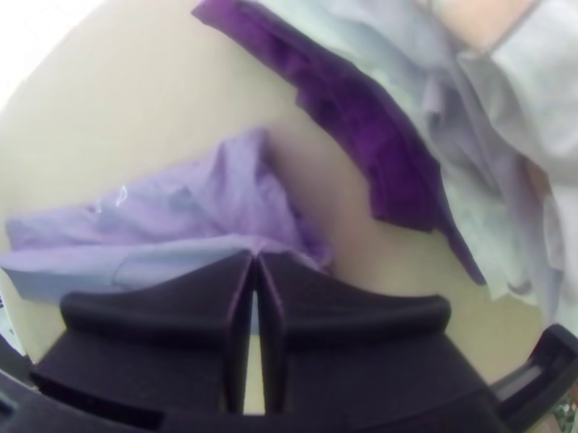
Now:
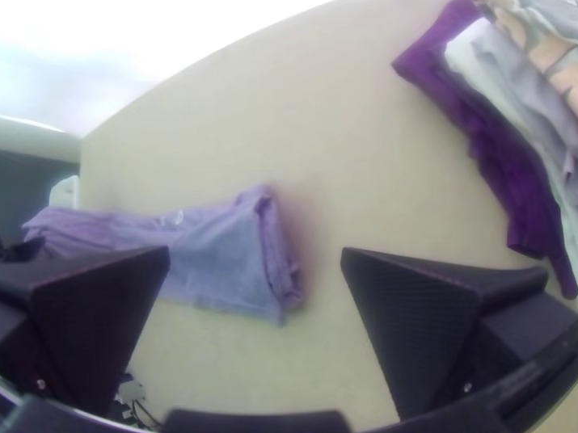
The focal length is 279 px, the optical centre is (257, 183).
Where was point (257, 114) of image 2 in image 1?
[85, 96]
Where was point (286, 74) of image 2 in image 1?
[109, 48]
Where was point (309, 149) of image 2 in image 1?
[126, 126]
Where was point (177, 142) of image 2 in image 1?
[32, 137]
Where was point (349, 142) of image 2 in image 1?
[161, 111]
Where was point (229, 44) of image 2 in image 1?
[70, 25]
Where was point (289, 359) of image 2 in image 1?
hidden
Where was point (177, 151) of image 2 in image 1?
[33, 147]
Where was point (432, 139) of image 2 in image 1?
[252, 91]
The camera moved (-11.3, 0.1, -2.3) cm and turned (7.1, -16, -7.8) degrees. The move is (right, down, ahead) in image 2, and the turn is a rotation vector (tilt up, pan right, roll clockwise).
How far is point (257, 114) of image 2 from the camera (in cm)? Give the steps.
In image 1: (85, 96)
Lens distortion: too large to triangulate
Depth ≈ 37.3 cm
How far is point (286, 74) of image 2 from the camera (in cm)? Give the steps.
In image 1: (109, 48)
Lens distortion: too large to triangulate
Depth ≈ 35.5 cm
